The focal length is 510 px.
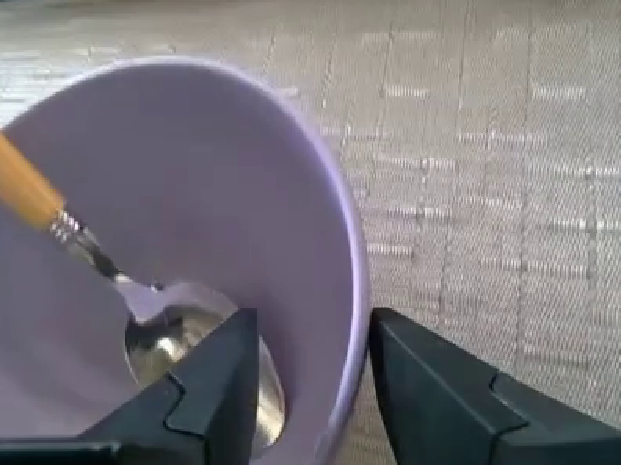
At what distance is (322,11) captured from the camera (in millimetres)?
245

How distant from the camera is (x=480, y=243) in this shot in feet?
0.591

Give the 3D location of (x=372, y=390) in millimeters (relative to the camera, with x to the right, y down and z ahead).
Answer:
(20, 52, 170)

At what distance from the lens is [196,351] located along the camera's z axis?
0.266 ft

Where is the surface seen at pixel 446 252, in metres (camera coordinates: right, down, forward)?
(0.047, 0.007, 0.182)

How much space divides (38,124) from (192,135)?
0.045 meters

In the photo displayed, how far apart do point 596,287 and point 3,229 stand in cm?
18.8

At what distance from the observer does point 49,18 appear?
0.308m

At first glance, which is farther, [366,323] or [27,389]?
[27,389]

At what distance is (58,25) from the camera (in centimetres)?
30.2

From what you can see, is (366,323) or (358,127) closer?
(366,323)

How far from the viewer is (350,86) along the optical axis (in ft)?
0.728

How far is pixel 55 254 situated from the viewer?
16.3 centimetres

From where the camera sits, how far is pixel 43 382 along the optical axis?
0.523ft

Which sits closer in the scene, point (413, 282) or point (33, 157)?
point (33, 157)

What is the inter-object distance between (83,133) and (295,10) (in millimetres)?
142

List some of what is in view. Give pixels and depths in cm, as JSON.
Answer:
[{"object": "purple bowl", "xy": [154, 177], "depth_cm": 15.6}]

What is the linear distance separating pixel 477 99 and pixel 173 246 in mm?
129
